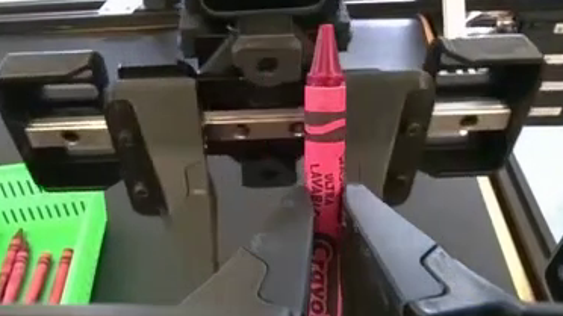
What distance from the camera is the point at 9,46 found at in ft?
2.092

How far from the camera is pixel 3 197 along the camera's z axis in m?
0.369

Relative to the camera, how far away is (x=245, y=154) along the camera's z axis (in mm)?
171

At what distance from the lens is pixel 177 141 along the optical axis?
144mm

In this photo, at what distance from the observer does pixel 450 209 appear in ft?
1.264

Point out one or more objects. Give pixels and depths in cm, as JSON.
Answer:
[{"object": "magenta crayon", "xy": [324, 133], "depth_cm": 9.6}]

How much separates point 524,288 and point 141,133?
0.293 metres

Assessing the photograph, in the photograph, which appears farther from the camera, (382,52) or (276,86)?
(382,52)

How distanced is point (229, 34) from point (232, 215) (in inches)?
9.77

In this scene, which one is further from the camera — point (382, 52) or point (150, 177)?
point (382, 52)

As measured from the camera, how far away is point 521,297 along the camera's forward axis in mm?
332

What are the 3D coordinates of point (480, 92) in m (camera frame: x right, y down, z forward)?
(0.066, -0.022, 0.165)

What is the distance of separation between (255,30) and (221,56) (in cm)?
1.5

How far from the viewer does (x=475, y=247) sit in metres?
0.358

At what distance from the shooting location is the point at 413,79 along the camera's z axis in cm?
14.5

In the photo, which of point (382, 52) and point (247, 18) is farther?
point (382, 52)

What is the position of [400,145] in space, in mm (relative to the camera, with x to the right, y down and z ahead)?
(36, -4, 150)

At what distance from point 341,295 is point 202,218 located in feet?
0.214
